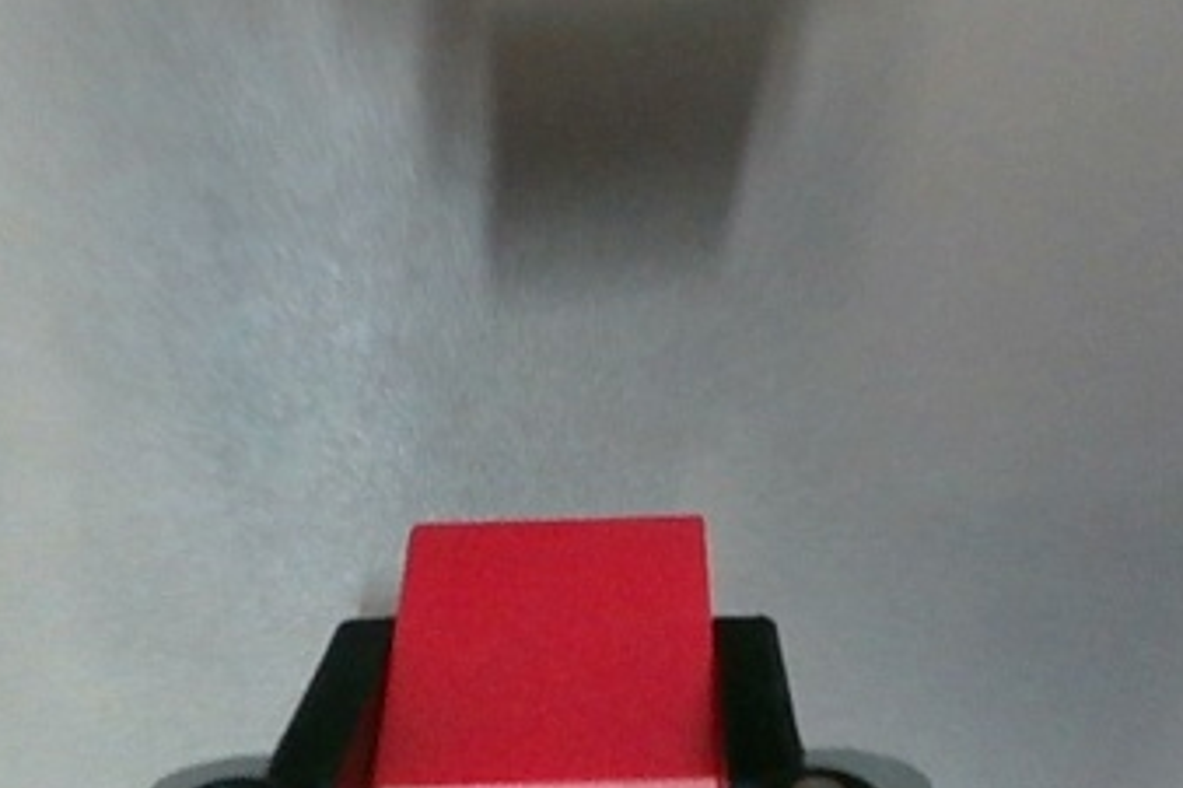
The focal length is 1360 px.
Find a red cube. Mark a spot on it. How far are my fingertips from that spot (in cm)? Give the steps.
Where the fingertips would meet: pixel (556, 688), depth: about 16.4 cm
Red cube: pixel (547, 775), depth: about 13.5 cm
Ahead = object depth - fingertip depth = 13.5 - 16.4 = -2.9 cm
Right of the fingertips: about 0.1 cm
Down from the fingertips: about -0.2 cm
Straight-line distance = sqrt(ahead^2 + right^2 + down^2) = sqrt((-2.9)^2 + 0.1^2 + (-0.2)^2) = 2.9 cm
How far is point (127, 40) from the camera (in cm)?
18.7
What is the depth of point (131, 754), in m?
0.26
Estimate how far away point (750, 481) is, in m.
0.24
